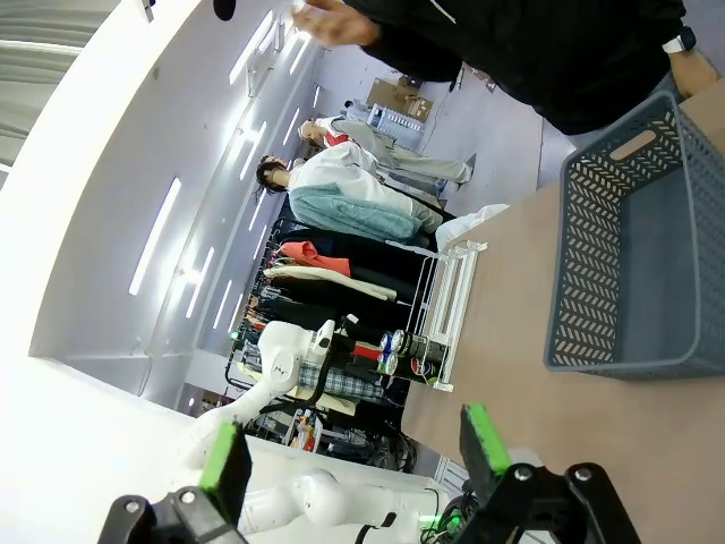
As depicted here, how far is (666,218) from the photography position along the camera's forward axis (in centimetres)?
41.6

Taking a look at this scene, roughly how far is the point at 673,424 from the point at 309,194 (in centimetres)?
170.7

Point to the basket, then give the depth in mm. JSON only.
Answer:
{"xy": [634, 261], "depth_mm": 458}

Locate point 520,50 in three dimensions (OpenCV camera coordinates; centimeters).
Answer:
(25.7, -36.7, 54.1)

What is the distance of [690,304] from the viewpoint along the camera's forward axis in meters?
0.357

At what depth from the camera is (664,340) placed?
382 mm

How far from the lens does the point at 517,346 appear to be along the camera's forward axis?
693 mm

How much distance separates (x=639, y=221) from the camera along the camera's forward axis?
46.5cm

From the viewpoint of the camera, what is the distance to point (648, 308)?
41.8 cm

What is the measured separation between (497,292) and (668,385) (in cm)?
47.0

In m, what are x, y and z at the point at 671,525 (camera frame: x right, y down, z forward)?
(0.316, 0.241, 0.272)

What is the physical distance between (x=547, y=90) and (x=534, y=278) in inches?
13.04

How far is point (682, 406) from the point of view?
323mm

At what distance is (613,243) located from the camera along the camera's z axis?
18.83 inches

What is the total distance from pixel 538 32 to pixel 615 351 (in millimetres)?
475
